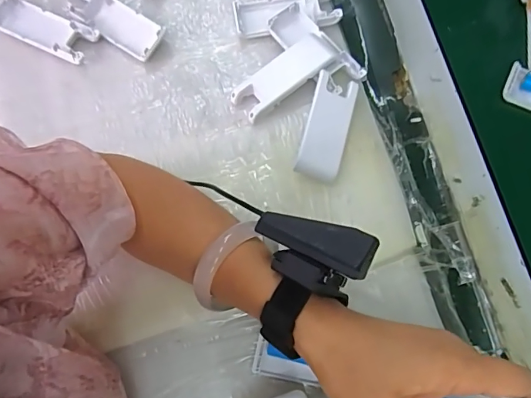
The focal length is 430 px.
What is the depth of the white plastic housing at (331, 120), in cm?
39.6
